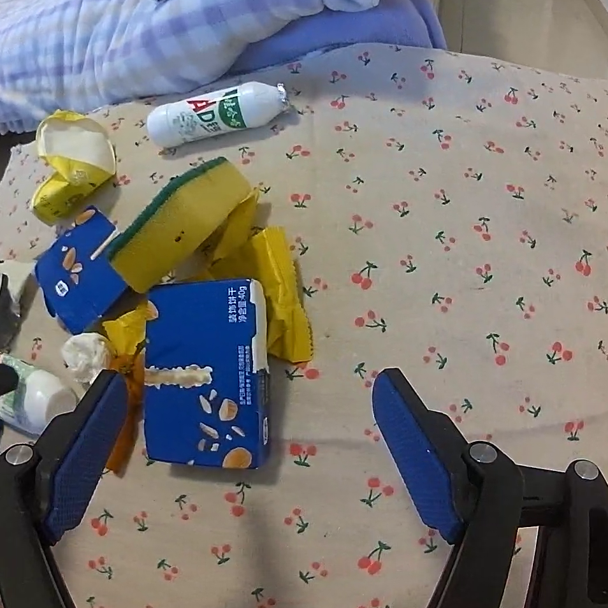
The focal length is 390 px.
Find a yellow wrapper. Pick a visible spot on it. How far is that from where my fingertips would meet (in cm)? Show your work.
Where the fingertips would meet: at (255, 380), depth ≈ 12.9 cm
Yellow wrapper: at (265, 259), depth ≈ 21.3 cm
Ahead = object depth − fingertip depth = 21.3 − 12.9 = 8.4 cm
Right of the fingertips ≈ 0.6 cm
Down from the fingertips ≈ -4.4 cm
Straight-line distance = √(ahead² + right² + down²) = √(8.4² + 0.6² + (-4.4)²) = 9.5 cm
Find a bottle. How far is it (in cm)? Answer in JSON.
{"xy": [250, 104], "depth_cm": 27.8}
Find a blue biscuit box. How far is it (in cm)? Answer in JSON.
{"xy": [204, 397], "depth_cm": 17.5}
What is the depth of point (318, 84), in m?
0.31
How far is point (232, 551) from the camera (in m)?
0.16
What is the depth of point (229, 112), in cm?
28.1
